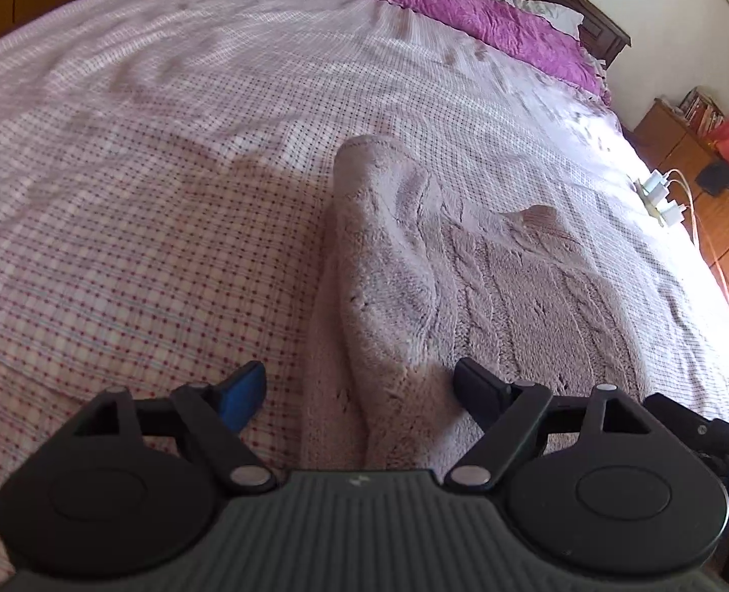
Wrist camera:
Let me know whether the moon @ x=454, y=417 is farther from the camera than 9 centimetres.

No moon in this image.

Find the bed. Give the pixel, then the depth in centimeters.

x=127, y=227, 17.0 centimetres

